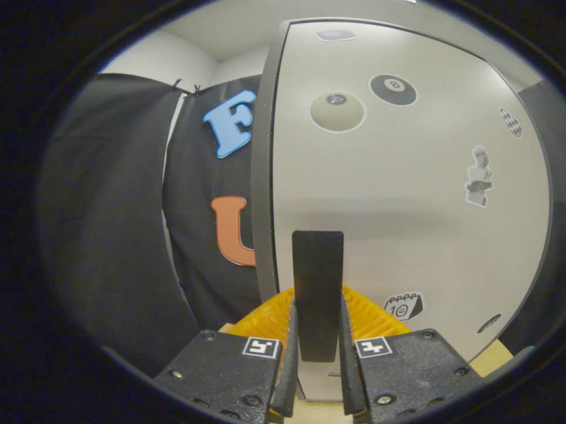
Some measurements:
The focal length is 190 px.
Measured in 3D, the distance from the pale ball at pixel x=337, y=112 to the black billiard ball at pixel x=392, y=90 is 6 cm.
In camera coordinates, the shoe cabinet door at pixel x=404, y=195 has a depth of 12 cm.
The image puts the pale ball at pixel x=337, y=112 at a depth of 13 cm.
